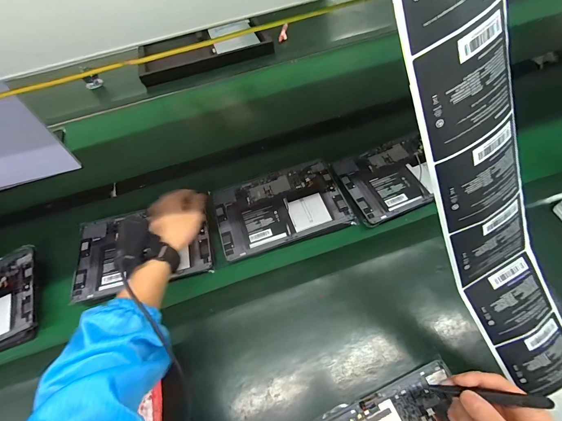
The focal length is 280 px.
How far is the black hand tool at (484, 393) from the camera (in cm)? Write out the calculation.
Opposite edges: (426, 388), (555, 405)
Real size across the view: about 13.3 cm
Apparent size = sqrt((555 - 426)^2 + (405 - 388)^2) = 130 px
Depth = focal length * real size / apparent size = 280 * 13.3 / 130 = 28.6 cm
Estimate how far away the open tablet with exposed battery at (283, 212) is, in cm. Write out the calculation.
Opposite edges: (217, 229), (341, 191)
Real size across the view: about 26.1 cm
Apparent size = sqrt((341 - 217)^2 + (229 - 191)^2) = 130 px
Depth = focal length * real size / apparent size = 280 * 26.1 / 130 = 56.2 cm
